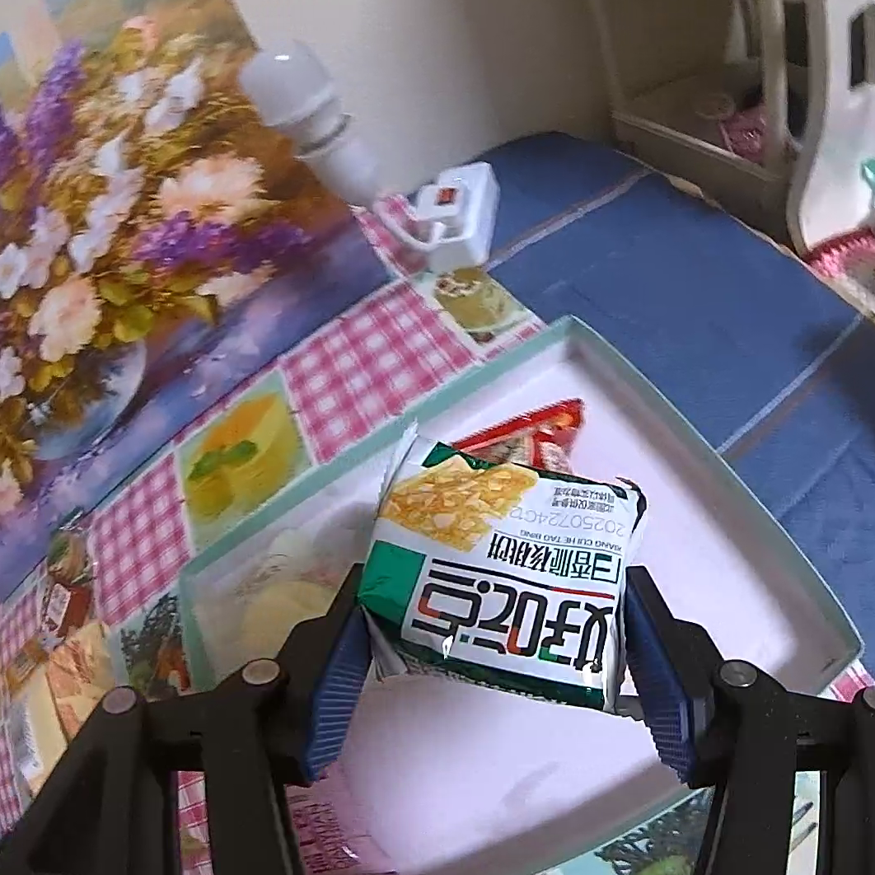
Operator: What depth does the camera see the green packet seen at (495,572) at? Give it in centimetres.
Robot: 10.5cm
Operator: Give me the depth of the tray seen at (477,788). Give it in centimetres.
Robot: 19.2cm
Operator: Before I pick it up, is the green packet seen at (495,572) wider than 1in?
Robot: yep
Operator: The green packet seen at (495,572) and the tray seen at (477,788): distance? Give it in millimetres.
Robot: 157mm
